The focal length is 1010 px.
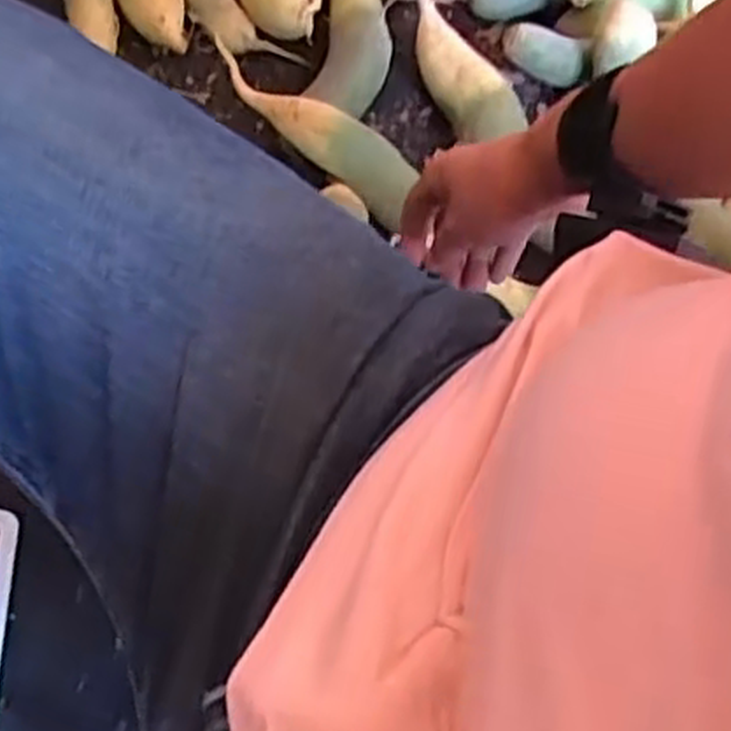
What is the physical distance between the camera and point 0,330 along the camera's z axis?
0.361 metres

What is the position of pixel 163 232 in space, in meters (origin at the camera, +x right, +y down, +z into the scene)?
(-0.074, -0.049, 0.365)

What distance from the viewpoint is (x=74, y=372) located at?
36.2cm

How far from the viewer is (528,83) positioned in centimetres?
89.5

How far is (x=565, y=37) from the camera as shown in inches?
33.49

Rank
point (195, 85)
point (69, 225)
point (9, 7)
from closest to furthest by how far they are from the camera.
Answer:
point (69, 225), point (9, 7), point (195, 85)

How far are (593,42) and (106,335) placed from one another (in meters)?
0.625

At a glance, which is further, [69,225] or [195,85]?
[195,85]

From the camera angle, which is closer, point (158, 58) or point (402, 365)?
point (402, 365)

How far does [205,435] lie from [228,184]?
9.7cm

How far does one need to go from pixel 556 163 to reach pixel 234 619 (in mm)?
281

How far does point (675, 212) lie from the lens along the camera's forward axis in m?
0.483

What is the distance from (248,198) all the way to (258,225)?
0.52 inches

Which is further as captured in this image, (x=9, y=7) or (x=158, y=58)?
(x=158, y=58)

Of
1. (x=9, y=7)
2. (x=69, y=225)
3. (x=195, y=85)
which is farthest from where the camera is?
(x=195, y=85)

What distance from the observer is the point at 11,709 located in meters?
0.647

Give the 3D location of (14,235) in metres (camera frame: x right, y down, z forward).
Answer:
(-0.127, -0.047, 0.356)

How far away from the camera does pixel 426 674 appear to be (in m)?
0.259

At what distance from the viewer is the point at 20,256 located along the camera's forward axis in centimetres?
35.6

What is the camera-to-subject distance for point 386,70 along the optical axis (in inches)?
33.93

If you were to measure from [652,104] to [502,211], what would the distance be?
114 mm

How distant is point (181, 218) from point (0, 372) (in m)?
0.089

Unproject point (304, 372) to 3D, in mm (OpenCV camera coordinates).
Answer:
(-23, 2, 369)
